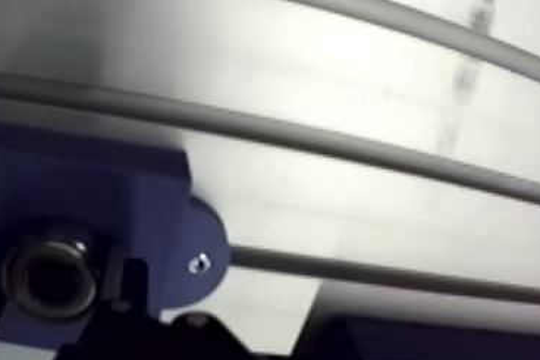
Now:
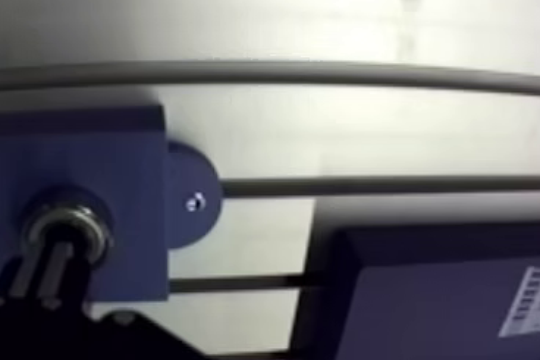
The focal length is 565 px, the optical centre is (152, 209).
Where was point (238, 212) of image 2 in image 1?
[239, 281]
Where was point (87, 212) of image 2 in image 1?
[82, 252]
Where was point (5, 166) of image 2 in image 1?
[0, 185]
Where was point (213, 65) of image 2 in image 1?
[247, 119]
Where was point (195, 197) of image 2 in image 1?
[200, 258]
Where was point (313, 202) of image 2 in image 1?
[318, 283]
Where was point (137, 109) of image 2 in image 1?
[158, 151]
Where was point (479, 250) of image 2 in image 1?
[474, 357]
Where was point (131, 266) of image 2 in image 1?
hidden
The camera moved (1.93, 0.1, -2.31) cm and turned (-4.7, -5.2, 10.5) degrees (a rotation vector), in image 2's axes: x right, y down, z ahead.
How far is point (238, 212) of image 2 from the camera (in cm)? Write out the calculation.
Same point in image 1: (239, 281)
Lens distortion: small
With the camera's turn undone = (239, 281) rotated by (4.7, 5.2, -10.5) degrees = (299, 213)
Disparity in x = 299 - 238 = 61 px
Pixels from centre = 299 - 152 = 147 px
Depth = (focal length × move right - pixels from centre × move ahead) / disparity = (565 × 1.93 - 147 × (-2.31)) / 61 = (1090.45 - (-339.57)) / 61 = 1430.02 / 61 = 23.4 cm
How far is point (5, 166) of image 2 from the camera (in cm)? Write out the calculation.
Same point in image 1: (0, 185)
Lens distortion: small
With the camera's turn undone = (0, 185) rotated by (4.7, 5.2, -10.5) degrees = (47, 163)
Disparity in x = 47 - 5 = 42 px
Pixels from centre = 47 - 152 = -105 px
Depth = (focal length × move right - pixels from centre × move ahead) / disparity = (565 × 1.93 - (-105) × (-2.31)) / 42 = (1090.45 - 242.55) / 42 = 847.9 / 42 = 20.2 cm
